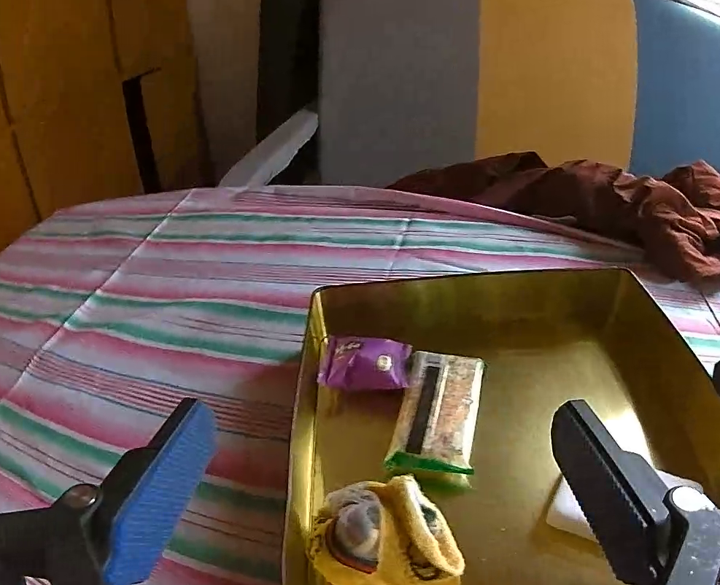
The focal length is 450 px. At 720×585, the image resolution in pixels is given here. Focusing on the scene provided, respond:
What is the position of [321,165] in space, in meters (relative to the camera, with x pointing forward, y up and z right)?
(1.090, 0.316, -0.099)

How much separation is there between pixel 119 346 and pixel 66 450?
125 millimetres

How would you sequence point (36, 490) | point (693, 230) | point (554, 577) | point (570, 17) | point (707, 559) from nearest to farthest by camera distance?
point (707, 559) < point (554, 577) < point (36, 490) < point (693, 230) < point (570, 17)

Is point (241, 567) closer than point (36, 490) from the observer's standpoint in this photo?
Yes

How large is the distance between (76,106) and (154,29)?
39.0cm

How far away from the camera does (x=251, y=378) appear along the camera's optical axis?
0.355 m

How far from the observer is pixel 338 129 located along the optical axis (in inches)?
40.90

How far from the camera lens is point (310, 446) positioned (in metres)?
0.290

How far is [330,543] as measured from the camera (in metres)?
0.191

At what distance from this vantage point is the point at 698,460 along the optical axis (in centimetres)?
24.0

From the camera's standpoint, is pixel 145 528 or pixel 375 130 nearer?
pixel 145 528

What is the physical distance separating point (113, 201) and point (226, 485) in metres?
0.592

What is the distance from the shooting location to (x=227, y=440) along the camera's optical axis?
30.7cm

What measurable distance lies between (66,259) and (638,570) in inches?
26.40

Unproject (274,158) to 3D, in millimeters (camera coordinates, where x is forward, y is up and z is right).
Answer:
(822, 255, -165)

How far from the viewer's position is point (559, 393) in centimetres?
31.7

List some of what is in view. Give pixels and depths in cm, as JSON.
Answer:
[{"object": "yellow knitted sock", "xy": [385, 539], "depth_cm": 19.2}, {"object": "shallow gold metal tray", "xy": [661, 349], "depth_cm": 29.6}, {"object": "white block", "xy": [566, 517], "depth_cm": 22.5}, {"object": "green-edged cereal bar", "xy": [436, 420], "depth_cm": 28.4}, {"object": "striped pink-and-green tablecloth", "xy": [108, 320], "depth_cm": 42.3}, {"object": "shiny gold tray", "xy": [529, 305], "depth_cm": 37.2}]

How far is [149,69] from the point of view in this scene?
41.35 inches
